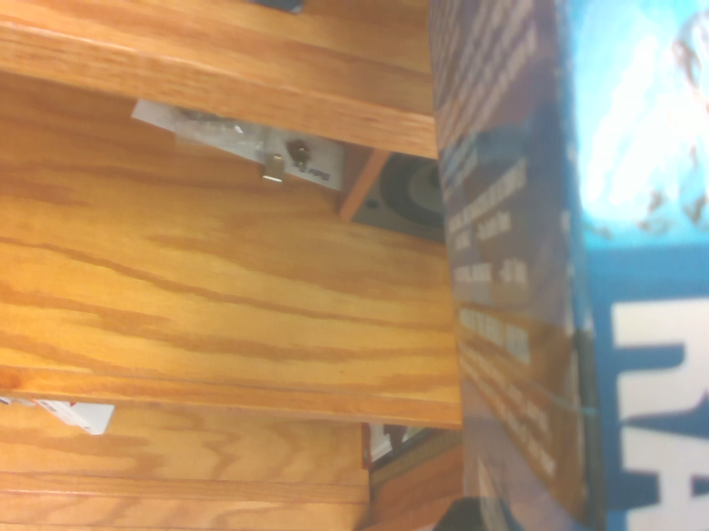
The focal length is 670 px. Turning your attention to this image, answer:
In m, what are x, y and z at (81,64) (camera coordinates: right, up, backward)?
(-0.073, 0.052, -0.180)

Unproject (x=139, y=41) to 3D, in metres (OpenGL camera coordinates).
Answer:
(-0.058, 0.058, -0.180)

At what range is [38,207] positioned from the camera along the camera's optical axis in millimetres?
483

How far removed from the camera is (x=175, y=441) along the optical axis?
0.816 meters

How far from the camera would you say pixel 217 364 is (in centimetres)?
47.8

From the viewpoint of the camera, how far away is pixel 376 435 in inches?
33.41

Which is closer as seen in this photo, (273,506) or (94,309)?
(94,309)

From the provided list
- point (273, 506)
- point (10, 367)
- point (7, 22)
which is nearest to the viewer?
point (7, 22)

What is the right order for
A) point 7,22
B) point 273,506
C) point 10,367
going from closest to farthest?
point 7,22, point 10,367, point 273,506

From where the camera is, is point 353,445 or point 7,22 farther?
point 353,445

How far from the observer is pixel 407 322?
0.547 metres

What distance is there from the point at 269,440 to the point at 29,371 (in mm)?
460

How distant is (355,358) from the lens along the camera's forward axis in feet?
1.695

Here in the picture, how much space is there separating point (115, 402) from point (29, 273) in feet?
0.348

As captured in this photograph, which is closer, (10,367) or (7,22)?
(7,22)

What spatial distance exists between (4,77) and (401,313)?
0.358 meters

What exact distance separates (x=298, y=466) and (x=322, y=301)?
0.402 m

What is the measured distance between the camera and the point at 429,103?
20.3cm

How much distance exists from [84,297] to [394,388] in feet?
0.770

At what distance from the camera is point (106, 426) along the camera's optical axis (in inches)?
31.09

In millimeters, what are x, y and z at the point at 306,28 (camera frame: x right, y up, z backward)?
(-15, 70, -203)

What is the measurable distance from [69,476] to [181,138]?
442 mm

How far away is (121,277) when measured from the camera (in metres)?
0.482
